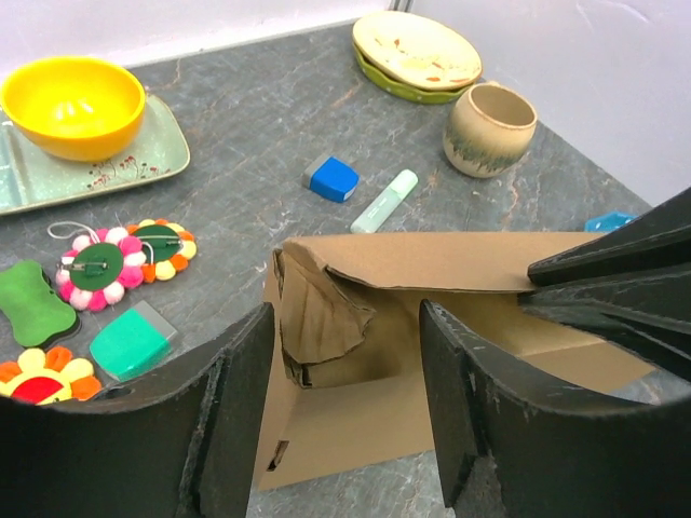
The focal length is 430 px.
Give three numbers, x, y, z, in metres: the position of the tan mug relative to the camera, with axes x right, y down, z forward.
0.154, -0.152, 0.461
